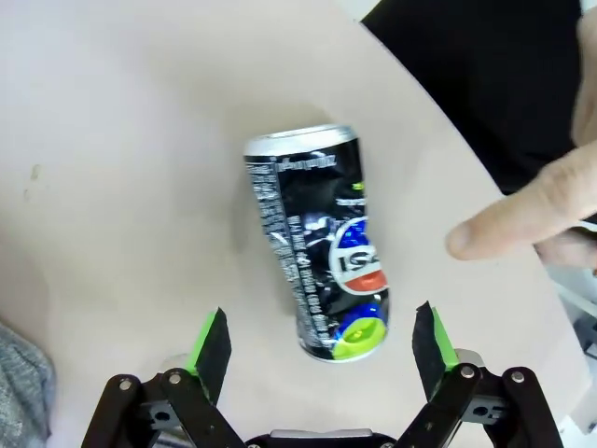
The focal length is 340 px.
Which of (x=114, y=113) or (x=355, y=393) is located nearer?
(x=114, y=113)

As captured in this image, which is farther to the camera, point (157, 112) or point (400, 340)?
point (400, 340)

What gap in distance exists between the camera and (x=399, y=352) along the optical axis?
0.24 metres

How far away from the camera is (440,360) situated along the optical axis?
101mm

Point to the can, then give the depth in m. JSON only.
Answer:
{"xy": [322, 253], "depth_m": 0.143}

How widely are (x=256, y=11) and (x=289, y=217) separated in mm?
107

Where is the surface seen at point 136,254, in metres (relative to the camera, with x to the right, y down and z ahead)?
(-0.088, 0.013, 0.164)

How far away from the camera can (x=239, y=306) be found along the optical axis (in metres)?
0.19

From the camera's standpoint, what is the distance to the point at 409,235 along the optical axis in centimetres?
20.7

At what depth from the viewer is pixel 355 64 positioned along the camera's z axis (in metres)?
0.17

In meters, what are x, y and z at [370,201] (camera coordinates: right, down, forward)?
(0.039, -0.016, 0.193)

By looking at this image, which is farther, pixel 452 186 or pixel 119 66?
pixel 452 186

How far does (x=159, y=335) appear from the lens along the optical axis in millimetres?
181

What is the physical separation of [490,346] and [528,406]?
23.7 centimetres

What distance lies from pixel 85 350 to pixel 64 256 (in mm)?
63

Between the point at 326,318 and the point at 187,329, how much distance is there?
0.09 m

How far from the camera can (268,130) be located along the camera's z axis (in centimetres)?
16.6

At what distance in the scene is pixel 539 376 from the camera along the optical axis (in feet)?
1.10
